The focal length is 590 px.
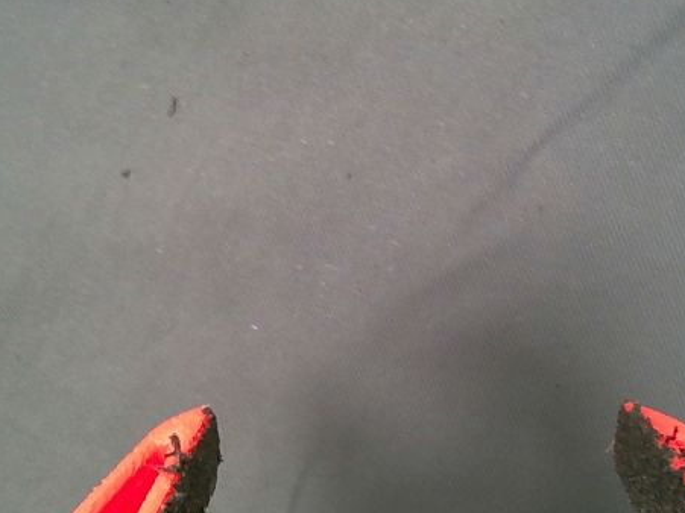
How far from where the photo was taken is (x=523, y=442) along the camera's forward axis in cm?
15.6

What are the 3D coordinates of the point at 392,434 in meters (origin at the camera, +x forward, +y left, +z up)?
(0.160, -0.014, -0.050)

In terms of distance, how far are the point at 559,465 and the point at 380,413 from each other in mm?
51

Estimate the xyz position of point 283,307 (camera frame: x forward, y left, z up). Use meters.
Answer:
(0.162, 0.016, -0.014)

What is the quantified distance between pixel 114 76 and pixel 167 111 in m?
0.018

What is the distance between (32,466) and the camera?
0.173 metres

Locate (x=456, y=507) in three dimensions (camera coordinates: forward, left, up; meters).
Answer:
(0.159, -0.032, -0.071)

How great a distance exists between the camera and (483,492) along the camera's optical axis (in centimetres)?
15.8

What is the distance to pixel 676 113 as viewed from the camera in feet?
0.484

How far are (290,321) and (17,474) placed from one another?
9.7cm

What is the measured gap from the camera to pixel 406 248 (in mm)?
157

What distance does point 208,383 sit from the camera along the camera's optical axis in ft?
0.543

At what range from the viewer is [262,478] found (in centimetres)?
16.5

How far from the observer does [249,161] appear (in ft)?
0.527

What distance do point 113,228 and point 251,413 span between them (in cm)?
6.5

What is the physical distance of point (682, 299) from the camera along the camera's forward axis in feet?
0.490

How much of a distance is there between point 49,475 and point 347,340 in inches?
3.90

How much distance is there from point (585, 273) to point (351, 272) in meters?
0.062
